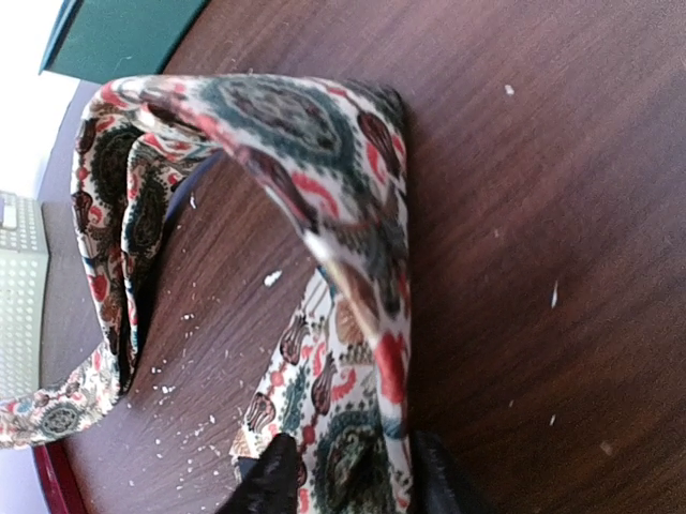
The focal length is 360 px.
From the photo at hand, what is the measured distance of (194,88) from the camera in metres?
0.07

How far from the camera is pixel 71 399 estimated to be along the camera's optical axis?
0.20 meters

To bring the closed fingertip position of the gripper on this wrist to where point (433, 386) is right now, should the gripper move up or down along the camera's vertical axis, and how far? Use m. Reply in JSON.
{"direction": "up", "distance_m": 0.018}

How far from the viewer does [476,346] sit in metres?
0.09

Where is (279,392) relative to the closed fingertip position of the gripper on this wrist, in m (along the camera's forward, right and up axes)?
(0.027, -0.026, 0.007)

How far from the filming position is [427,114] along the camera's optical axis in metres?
0.10

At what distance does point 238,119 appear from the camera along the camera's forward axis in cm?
6.4

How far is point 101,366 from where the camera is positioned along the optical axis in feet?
0.65

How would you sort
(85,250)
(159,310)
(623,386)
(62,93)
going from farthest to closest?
(62,93) > (159,310) > (85,250) > (623,386)

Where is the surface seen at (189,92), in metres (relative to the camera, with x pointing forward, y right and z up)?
(0.067, -0.033, 0.034)

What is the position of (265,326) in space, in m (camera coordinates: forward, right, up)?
(0.132, -0.031, -0.027)

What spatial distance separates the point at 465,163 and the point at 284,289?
7.4cm

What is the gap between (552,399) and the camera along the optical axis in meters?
0.08

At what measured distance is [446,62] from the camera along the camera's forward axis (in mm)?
100

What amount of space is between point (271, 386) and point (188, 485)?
0.11 m

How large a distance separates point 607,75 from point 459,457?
0.11 meters

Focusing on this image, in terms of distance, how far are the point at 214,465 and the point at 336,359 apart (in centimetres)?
10.3

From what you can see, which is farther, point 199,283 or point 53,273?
point 53,273

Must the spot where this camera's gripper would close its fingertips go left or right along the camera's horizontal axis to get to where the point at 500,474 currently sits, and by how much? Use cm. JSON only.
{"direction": "right", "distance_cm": 4.0}

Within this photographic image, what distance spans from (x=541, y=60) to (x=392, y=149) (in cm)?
5.2

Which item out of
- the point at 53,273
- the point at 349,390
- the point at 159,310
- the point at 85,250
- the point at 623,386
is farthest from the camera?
the point at 53,273

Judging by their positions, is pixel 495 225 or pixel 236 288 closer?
pixel 495 225

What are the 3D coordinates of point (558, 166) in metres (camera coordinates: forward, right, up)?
(0.081, 0.054, 0.023)

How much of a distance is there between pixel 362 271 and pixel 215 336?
0.355ft

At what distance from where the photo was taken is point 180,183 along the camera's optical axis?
17.4 cm

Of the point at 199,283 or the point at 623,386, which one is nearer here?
the point at 623,386

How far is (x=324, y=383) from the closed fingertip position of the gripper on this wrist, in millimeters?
22
